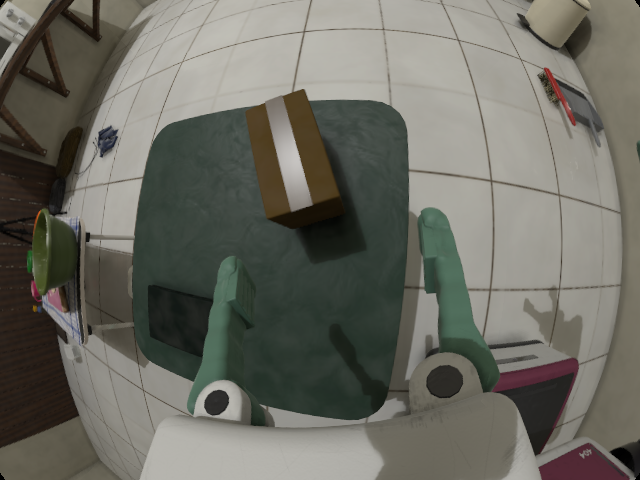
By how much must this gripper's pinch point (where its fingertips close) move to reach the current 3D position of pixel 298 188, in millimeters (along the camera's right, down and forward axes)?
(-25, -54, 74)

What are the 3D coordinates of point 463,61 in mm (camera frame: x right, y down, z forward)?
(507, -630, 566)

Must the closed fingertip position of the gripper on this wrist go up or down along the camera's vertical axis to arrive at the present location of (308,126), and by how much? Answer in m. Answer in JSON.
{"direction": "up", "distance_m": 0.118}

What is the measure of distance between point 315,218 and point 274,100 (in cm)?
14.0

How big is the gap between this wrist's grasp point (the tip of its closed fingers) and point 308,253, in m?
0.17

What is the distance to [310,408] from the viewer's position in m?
0.29

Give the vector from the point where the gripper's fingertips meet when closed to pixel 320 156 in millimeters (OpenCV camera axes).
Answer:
(-5, -84, 74)

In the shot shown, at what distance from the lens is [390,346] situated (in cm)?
27.6

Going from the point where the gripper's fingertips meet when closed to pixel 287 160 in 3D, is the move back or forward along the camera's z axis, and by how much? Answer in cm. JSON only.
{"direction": "forward", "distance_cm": 7.8}

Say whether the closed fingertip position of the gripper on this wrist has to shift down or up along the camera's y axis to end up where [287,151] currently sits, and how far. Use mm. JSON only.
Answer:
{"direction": "up", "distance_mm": 92}

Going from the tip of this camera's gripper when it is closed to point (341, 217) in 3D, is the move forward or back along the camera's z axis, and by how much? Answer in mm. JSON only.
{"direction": "forward", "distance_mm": 163}

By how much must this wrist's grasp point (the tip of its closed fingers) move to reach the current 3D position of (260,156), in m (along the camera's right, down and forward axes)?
(-0.064, -0.090, 0.084)

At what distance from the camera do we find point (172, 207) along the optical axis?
34.5 cm

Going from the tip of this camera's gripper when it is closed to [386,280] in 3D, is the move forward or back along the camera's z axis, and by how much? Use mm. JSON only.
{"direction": "forward", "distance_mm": 148}

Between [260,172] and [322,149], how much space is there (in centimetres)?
6.3

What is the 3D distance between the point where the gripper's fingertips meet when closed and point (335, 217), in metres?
0.17

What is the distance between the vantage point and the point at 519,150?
523 millimetres

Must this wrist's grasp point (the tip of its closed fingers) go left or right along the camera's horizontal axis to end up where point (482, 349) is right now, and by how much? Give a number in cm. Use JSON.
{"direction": "right", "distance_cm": 3.8}

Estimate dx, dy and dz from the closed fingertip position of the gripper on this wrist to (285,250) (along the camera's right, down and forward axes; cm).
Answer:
(-5.1, 0.6, 17.2)
